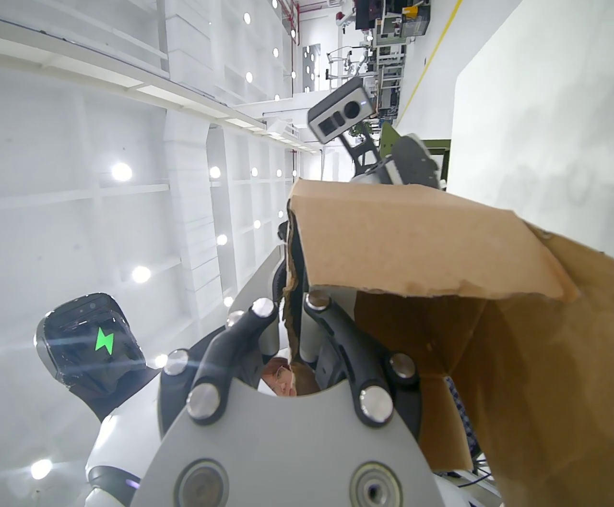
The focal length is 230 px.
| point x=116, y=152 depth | 343.7 centimetres. |
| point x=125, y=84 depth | 311.7 centimetres. |
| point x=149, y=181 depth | 391.5 centimetres. |
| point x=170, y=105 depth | 370.2 centimetres. |
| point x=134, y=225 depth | 373.1 centimetres. |
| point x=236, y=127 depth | 468.9 centimetres. |
